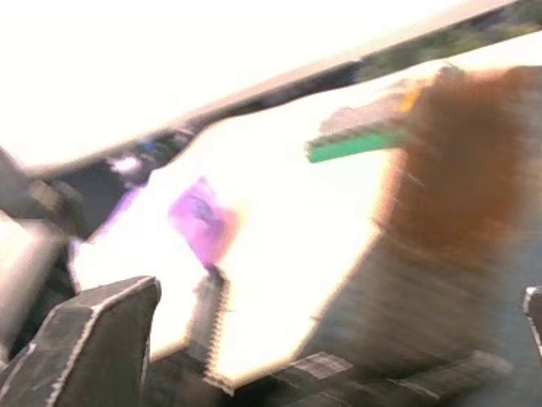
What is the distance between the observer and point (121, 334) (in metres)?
0.08

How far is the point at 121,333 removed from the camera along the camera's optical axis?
3.32 inches

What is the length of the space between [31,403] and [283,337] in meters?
0.31

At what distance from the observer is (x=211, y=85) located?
1079 mm

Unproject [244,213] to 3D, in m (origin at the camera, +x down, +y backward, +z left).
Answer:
(0.012, -0.564, 0.025)

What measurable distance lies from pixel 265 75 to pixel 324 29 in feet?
0.49

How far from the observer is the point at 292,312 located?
385mm

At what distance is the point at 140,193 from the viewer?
32.02 inches

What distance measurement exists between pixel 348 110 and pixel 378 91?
35 mm

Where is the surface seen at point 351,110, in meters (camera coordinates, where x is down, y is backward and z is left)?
(-0.093, -0.590, -0.084)

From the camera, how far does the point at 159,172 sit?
0.84 m

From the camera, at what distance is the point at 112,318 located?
0.268 feet

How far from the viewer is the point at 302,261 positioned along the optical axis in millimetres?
438

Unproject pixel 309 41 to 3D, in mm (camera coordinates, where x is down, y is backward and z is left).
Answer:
(-253, -922, -62)

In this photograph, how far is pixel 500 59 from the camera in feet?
1.79
